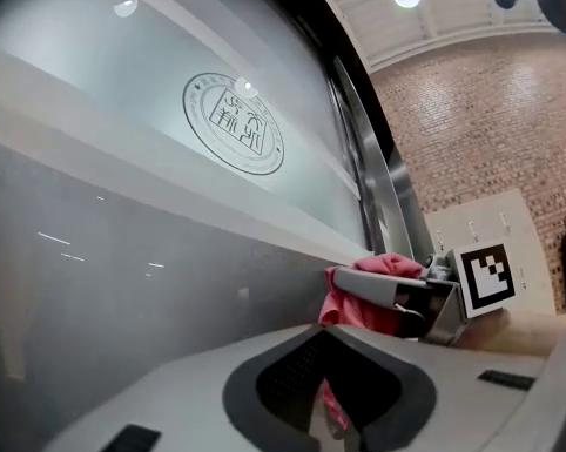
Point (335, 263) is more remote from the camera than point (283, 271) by 7.7 cm.
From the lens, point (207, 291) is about 10.2 cm away.
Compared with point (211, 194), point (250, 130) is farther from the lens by 5.3 cm.
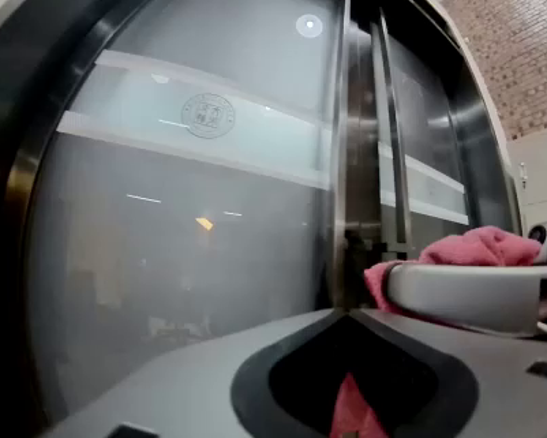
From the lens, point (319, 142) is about 55.8 cm away.
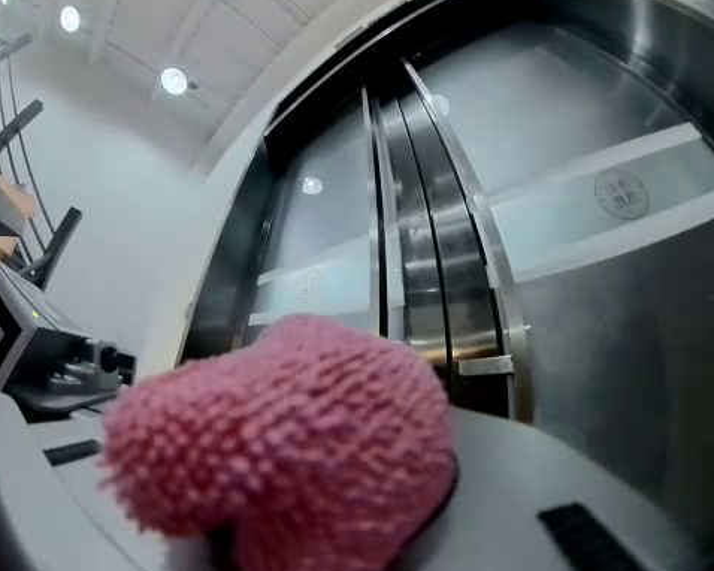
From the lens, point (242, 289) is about 102.0 cm away.
